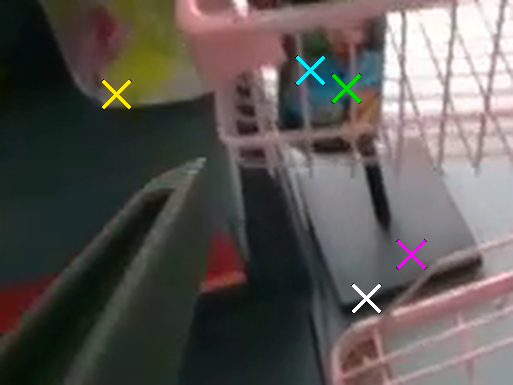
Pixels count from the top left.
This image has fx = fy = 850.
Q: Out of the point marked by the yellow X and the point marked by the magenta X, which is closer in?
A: The point marked by the yellow X
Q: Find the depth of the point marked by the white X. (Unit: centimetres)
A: 122.0 centimetres
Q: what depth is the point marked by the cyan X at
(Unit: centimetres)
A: 47.4 centimetres
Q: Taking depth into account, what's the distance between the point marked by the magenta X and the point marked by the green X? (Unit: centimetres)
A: 80.8 centimetres
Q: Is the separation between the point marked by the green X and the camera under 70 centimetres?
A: Yes
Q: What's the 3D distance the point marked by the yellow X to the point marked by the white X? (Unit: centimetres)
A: 56.7 centimetres
